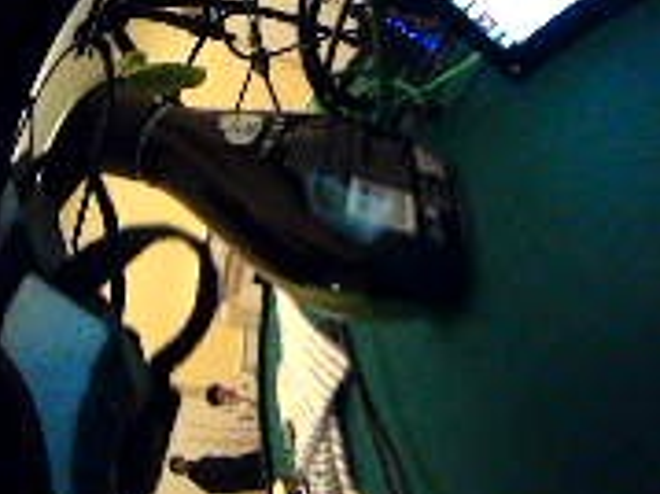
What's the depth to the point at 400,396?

The depth is 18.0 centimetres.

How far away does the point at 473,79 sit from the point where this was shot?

It's about 18.5 centimetres away.

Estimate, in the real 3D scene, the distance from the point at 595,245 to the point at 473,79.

16.6 centimetres or so.

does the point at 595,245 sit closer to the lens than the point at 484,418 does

Yes.

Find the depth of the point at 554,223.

The camera is 9.7 centimetres from the point at 554,223.

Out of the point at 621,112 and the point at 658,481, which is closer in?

The point at 658,481 is the nearer one.

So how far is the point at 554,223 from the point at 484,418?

Estimated: 9.4 centimetres.

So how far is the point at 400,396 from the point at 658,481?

Around 15.8 centimetres.

